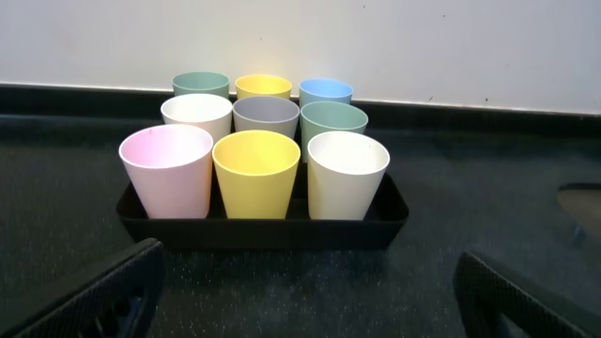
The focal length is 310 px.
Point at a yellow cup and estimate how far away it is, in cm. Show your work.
Location: (255, 154)
Edge pixels: (256, 130), (256, 218)
Size in the image = 218 − 130 = 88 px
Physical size ≈ 8.3 cm
Depth = focal length × physical size ÷ size in the image = 310 × 8.3 ÷ 88 = 29.2 cm
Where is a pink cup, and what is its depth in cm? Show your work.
Location: (165, 150)
Edge pixels: (165, 125), (165, 218)
Size in the image = 218 − 125 = 93 px
Physical size ≈ 8.7 cm
Depth = focal length × physical size ÷ size in the image = 310 × 8.7 ÷ 93 = 29.0 cm
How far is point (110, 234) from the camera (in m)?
0.28
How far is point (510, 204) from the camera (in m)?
0.38
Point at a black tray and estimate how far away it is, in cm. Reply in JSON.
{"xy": [213, 233], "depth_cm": 26.5}
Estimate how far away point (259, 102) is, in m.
0.36
